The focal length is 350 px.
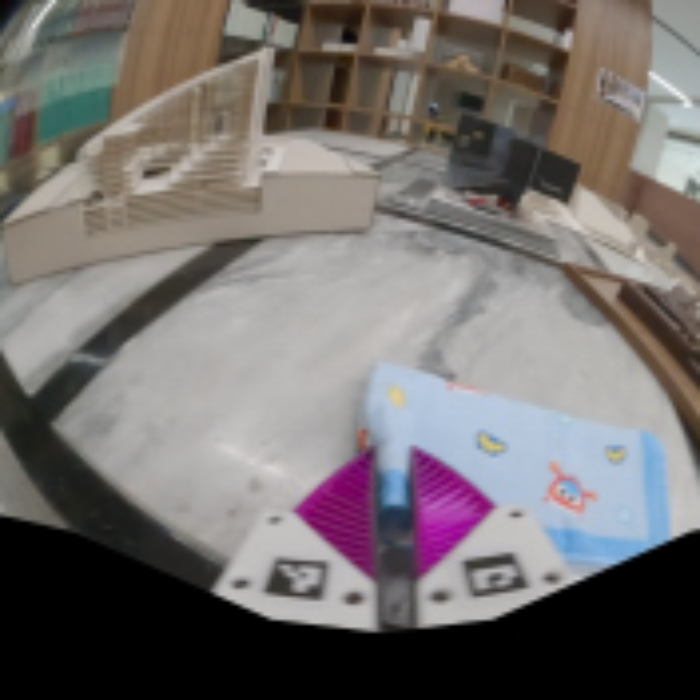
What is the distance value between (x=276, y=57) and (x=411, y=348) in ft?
10.193

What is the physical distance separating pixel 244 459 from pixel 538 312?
36.7 centimetres

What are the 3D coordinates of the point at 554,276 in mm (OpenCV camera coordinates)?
(330, -114, 485)

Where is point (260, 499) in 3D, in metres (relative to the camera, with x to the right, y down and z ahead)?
(-0.051, 0.084, 0.179)

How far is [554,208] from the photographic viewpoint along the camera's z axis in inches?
37.88

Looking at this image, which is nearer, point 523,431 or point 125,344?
point 523,431

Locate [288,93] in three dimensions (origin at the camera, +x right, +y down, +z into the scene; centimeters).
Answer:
(-59.0, -215.8, 234.4)

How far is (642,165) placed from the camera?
4151mm

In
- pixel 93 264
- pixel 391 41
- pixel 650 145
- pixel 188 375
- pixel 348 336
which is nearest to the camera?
pixel 188 375

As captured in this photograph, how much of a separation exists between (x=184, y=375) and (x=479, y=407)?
0.694 ft

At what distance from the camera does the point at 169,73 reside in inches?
45.06

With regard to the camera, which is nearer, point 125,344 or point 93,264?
point 125,344

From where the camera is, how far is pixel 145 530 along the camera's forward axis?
0.145m

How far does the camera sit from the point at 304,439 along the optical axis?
0.215m

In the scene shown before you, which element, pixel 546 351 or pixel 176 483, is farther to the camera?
pixel 546 351

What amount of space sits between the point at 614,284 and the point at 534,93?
2.360m

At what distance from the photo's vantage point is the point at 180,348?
25.9cm

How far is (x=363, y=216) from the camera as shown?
18.46 inches

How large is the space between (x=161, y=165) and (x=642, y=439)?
63.0 centimetres

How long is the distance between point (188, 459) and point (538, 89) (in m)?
3.369

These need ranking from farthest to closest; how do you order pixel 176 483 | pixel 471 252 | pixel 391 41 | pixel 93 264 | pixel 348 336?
1. pixel 391 41
2. pixel 471 252
3. pixel 93 264
4. pixel 348 336
5. pixel 176 483

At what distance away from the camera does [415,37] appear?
1.818 meters

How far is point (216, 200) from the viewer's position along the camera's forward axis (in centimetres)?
36.9
